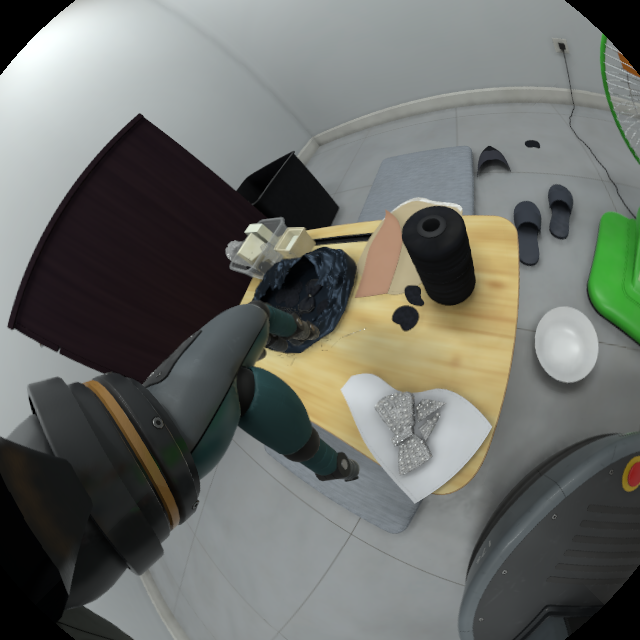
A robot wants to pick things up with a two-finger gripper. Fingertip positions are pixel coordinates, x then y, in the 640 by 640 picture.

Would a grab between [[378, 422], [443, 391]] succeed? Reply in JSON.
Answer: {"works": true}

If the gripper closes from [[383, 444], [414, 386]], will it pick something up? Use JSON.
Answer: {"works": true}

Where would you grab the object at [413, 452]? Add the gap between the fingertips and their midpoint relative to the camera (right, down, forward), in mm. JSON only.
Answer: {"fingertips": [[387, 438], [455, 408]], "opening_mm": 90, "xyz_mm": [119, 123, 250]}

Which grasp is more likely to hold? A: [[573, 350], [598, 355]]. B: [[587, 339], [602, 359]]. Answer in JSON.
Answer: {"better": "A", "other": "finger_hits_object"}

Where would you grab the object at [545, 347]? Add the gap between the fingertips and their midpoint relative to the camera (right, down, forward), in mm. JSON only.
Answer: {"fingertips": [[572, 358], [587, 378]], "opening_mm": 60, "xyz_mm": [541, 101, 286]}

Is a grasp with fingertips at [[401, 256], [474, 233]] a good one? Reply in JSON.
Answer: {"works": true}

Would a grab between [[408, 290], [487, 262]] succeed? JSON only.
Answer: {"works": false, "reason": "slips"}

